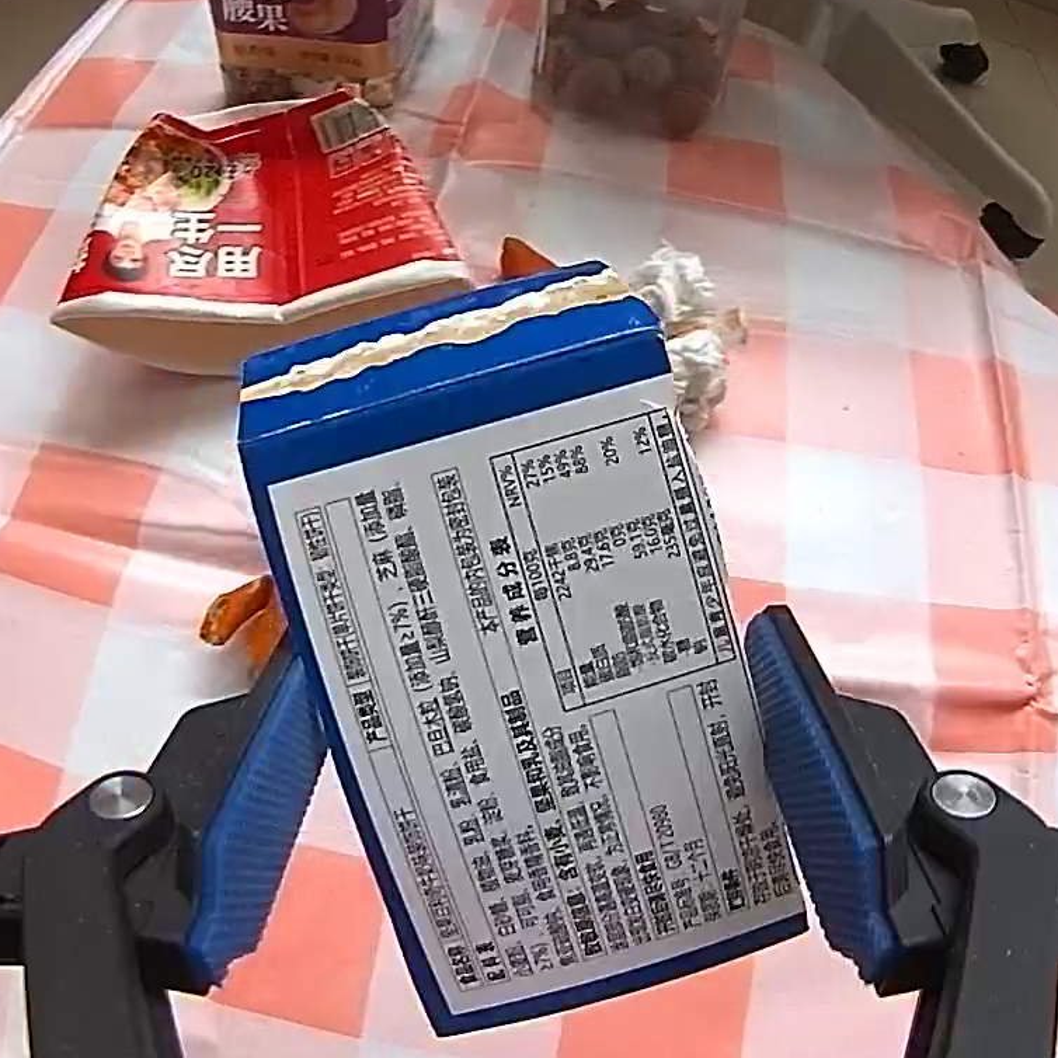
Which image half, left or right, should the arm drop a lid in so it is on the other side from the red wrapper at pixel (268, 232)?
right
Which way should I slide the crop box to centre the red wrapper at pixel (268, 232), left or right?
left
